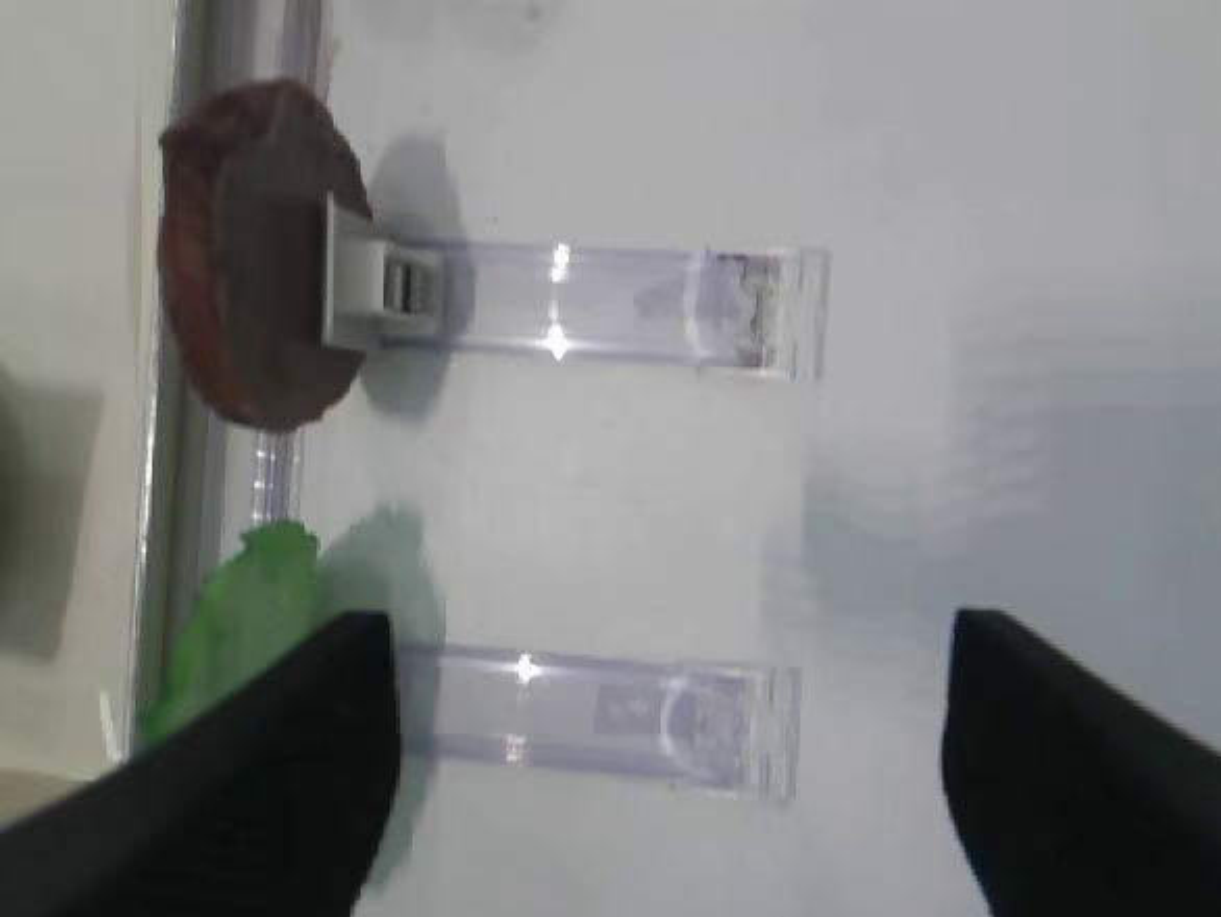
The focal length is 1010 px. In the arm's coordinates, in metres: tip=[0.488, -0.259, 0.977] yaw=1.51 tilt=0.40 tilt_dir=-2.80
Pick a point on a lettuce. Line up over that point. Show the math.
Lettuce: at (240, 617)
Where the gripper would land: (767, 544)
Error right in the picture ≈ -0.127 m
Error up in the picture ≈ -0.015 m
Picture right, in the arm's axes = (cos(yaw), sin(yaw)) = (cos(1.51), sin(1.51)) = (0.061, 0.998)
Picture up, in the arm's axes = (-sin(yaw), cos(yaw)) = (-0.998, 0.061)
Move = error right · picture right + error up · picture up = -0.127 · (0.061, 0.998) + (-0.015) · (-0.998, 0.061) = (0.007, -0.128) m
Target = tip + move = (0.488, -0.259) + (0.007, -0.128) = (0.495, -0.387) m
Distance to move = √(0.007² + (-0.128)²) = 0.128 m
Already lined up (within 0.02 m)? 0.128 ≥ 0.02, so no
